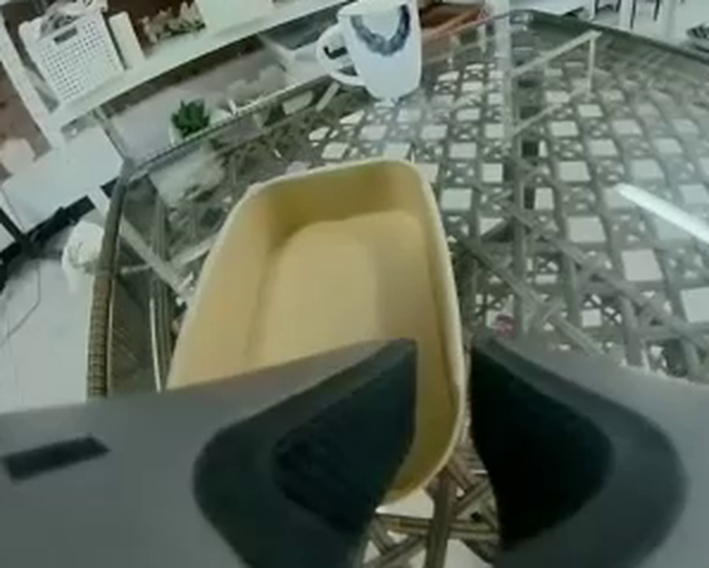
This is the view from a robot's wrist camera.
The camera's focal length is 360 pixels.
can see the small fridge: no
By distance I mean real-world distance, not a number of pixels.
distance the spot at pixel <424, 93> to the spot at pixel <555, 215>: 22 centimetres
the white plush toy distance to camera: not visible
